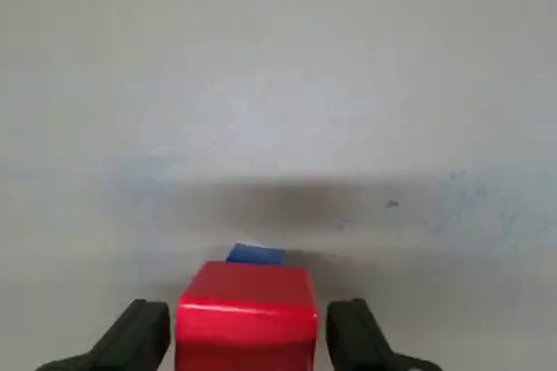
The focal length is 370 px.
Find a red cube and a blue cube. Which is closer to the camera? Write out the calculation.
Red cube: at (243, 342), depth ≈ 12.3 cm
Blue cube: at (257, 255), depth ≈ 22.0 cm
Depths: 12.3 < 22.0
Closer: red cube
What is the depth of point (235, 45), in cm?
22.2
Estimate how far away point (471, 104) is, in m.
0.22
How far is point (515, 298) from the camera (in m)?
0.23
